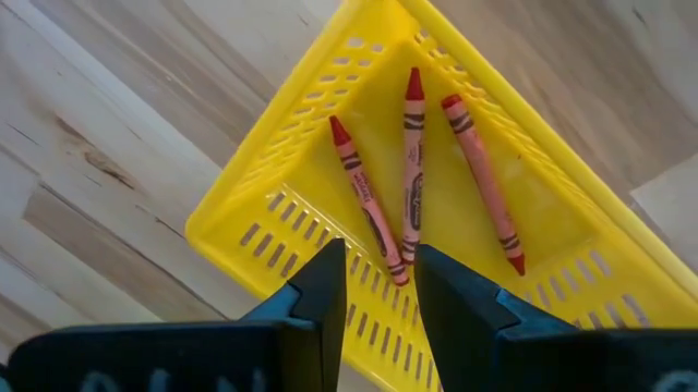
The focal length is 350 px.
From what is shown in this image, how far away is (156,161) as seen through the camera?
188 mm

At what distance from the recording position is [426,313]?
93 millimetres

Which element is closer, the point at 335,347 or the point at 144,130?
the point at 335,347

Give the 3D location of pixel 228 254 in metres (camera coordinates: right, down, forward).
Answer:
(-0.048, 0.022, 0.135)

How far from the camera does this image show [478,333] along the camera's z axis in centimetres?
6.5

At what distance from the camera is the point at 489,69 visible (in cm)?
8.7

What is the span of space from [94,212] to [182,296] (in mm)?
74

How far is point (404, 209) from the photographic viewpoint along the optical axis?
166 mm

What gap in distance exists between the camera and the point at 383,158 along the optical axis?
0.162 metres

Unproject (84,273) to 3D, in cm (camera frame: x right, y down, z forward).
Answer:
(-18.4, 5.3, 23.8)

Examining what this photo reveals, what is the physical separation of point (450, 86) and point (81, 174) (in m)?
0.206

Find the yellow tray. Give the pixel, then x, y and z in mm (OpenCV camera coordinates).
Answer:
(273, 186), at (-39, -4, 167)

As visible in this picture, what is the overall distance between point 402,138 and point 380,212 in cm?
3.7

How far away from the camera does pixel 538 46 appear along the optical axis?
13.4 cm

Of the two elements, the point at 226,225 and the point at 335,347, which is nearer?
the point at 335,347

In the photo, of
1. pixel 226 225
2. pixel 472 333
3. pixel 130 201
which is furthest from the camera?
pixel 130 201

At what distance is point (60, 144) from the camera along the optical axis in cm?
19.4

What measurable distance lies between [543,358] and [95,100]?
216mm
